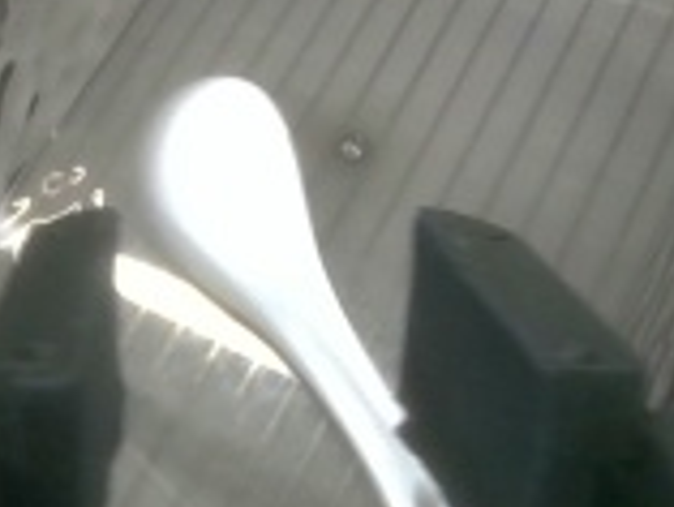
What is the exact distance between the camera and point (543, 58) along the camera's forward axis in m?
0.25

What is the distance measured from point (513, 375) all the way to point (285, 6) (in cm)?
19.7

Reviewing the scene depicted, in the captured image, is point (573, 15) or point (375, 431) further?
point (573, 15)

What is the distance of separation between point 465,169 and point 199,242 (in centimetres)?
6.9

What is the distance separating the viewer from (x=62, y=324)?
0.08 m

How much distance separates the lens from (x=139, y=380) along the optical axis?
220mm

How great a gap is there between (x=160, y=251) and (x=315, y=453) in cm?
6.2

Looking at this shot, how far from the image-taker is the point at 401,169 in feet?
0.79

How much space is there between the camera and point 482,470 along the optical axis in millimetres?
85

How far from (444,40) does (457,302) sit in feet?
0.58

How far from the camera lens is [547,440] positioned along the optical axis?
7.6 centimetres

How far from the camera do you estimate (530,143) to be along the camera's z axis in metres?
0.24

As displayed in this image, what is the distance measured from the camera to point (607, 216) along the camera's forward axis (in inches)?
9.30

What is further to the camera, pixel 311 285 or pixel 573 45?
pixel 573 45

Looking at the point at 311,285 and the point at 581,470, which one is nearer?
the point at 581,470

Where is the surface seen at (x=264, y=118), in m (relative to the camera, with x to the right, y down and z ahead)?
(-0.019, -0.035, 0.238)

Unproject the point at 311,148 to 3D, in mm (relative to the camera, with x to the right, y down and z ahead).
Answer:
(-7, -27, 242)

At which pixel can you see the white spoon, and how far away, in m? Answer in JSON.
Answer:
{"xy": [259, 238], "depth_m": 0.223}
